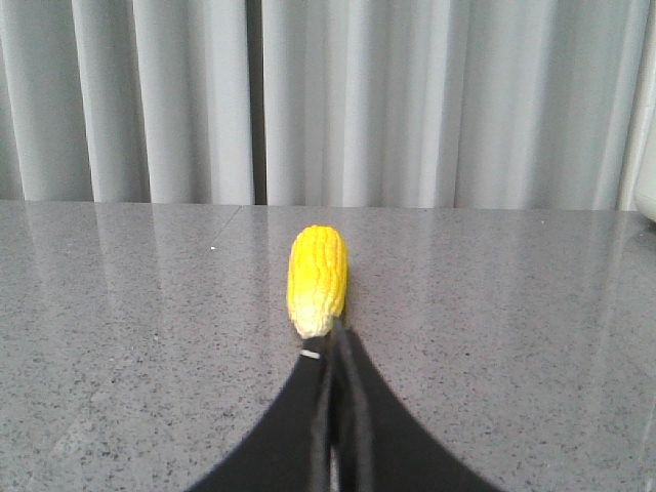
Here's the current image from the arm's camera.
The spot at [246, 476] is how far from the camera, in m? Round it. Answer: about 0.06 m
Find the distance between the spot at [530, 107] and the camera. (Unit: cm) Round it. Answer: about 70 cm
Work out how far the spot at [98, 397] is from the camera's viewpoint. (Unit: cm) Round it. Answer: about 30 cm
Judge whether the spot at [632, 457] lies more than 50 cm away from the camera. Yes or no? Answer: no
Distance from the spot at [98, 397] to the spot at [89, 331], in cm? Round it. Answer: about 9 cm
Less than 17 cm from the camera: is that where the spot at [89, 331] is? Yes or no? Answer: no
